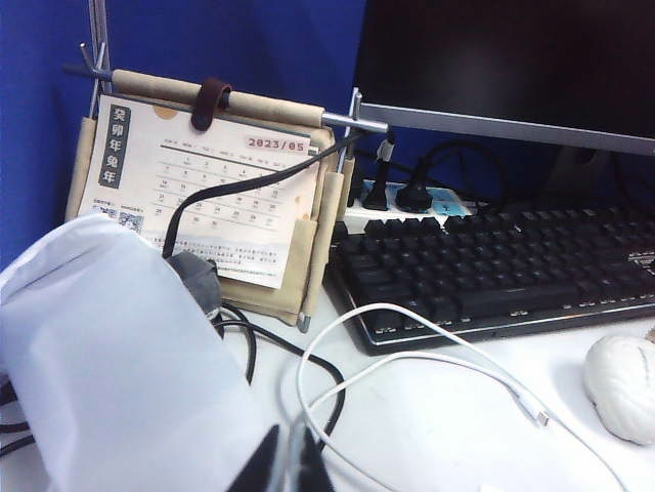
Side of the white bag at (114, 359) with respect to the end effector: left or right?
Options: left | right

left

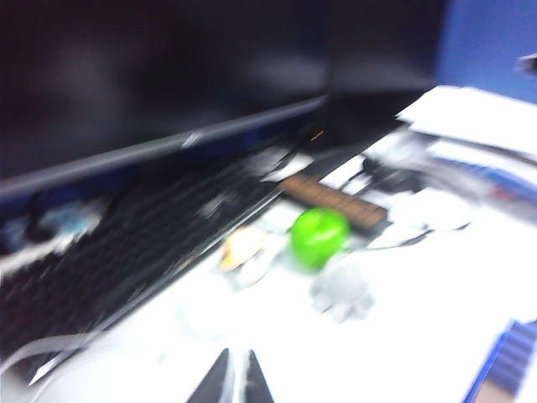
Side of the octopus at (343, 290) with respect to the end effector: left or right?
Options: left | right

right

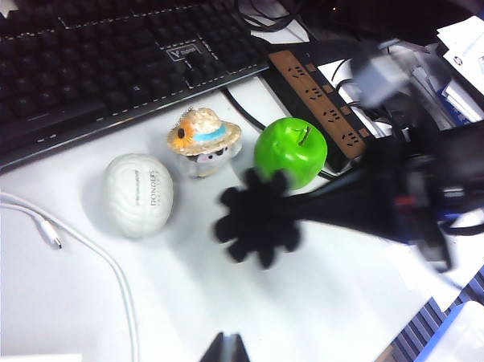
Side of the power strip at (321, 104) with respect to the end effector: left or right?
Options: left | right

right

